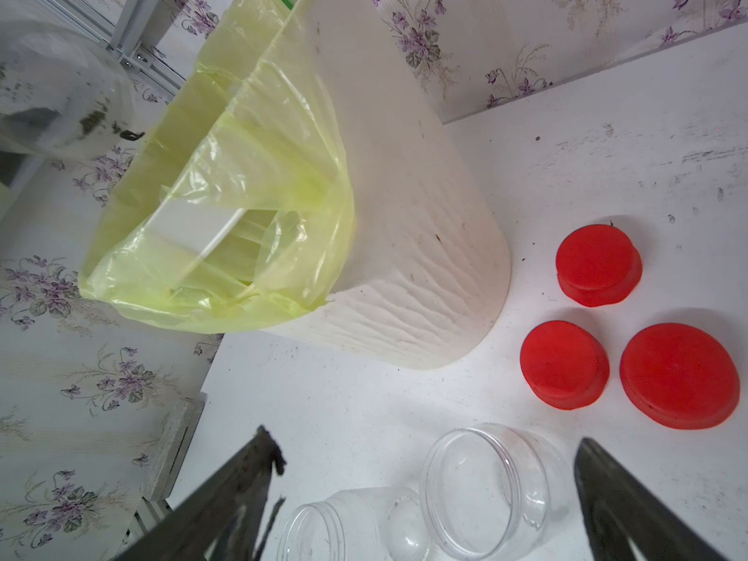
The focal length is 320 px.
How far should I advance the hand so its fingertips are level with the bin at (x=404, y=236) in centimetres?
14.2 cm.

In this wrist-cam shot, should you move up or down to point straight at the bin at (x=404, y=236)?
Up.

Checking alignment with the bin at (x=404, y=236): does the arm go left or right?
Left.

